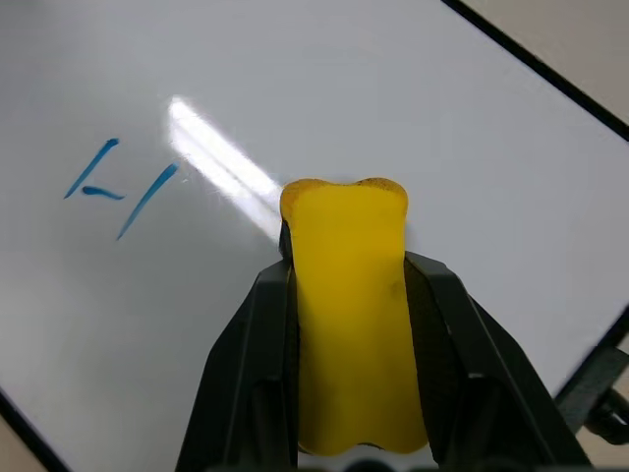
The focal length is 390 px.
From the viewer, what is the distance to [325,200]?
0.099 m

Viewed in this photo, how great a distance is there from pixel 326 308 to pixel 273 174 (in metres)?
0.052

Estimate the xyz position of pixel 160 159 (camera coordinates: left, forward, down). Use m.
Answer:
(0.047, 0.123, -0.024)

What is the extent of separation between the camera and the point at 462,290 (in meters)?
0.076

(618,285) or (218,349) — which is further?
(618,285)

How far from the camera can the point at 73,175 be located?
12.2 centimetres

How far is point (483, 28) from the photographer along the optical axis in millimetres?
131

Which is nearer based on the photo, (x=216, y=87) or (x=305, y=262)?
(x=305, y=262)

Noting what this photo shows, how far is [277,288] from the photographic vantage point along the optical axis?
80mm

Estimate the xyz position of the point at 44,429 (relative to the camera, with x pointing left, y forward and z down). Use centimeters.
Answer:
(7.0, 10.1, 5.1)

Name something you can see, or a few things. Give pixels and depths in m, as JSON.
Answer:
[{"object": "eraser", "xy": [348, 314], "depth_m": 0.089}]

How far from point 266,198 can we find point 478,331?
7.5 centimetres

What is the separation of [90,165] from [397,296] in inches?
4.03

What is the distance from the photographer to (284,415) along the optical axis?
6.3 cm

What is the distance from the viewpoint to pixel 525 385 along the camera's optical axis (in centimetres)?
6.1

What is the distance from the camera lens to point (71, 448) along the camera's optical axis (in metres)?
0.099

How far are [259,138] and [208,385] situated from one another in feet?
0.275
